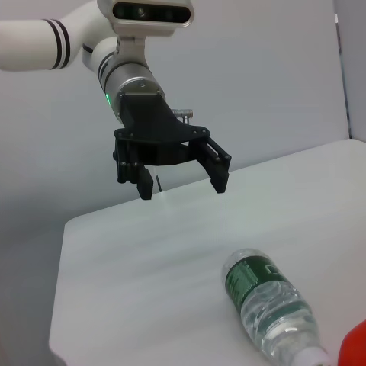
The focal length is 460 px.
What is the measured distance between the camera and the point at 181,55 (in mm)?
831

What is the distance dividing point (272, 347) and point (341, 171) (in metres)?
0.48

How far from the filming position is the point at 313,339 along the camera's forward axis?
37.4 cm

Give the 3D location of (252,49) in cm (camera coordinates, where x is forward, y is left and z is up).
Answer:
(85.4, -12.7, 24.6)

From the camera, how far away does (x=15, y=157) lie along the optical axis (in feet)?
2.73

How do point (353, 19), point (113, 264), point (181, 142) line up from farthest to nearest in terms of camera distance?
point (353, 19)
point (113, 264)
point (181, 142)

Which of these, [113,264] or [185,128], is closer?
[185,128]

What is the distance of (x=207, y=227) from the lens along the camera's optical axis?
71.2 cm

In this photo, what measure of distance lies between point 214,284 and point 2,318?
1.864 feet

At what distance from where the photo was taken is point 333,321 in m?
0.45

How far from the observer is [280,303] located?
0.40 metres

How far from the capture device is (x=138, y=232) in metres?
0.76

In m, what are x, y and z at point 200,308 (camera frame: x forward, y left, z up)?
(0.518, -0.019, -0.141)

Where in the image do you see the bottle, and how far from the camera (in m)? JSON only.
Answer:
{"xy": [272, 306], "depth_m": 0.405}

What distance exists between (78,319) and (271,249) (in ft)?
0.84

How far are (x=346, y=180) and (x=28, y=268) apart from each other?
2.013ft

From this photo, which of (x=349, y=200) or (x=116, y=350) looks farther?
(x=349, y=200)

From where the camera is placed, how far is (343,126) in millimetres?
946
